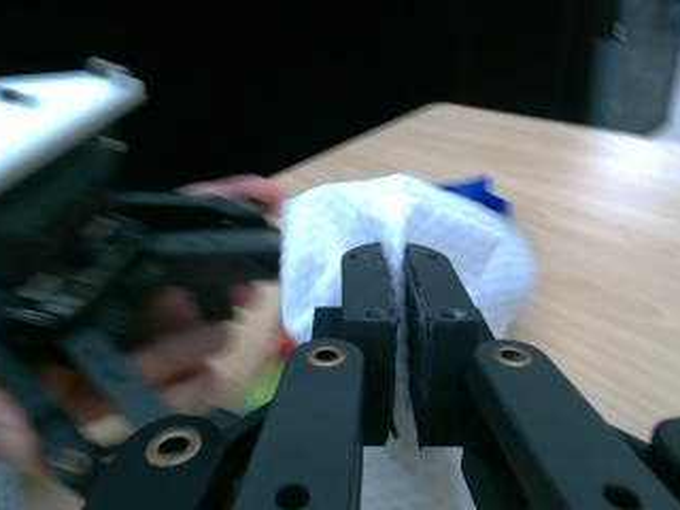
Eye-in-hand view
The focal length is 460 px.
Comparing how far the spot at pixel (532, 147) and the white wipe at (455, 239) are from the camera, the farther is the spot at pixel (532, 147).
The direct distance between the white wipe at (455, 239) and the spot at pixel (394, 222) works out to 22 mm.
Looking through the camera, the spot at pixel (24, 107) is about 126 mm away.
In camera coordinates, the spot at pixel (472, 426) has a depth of 71 mm.
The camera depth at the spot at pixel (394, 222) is 109 mm.
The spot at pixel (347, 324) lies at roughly 76 mm from the camera.
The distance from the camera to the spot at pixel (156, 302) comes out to 181 mm.
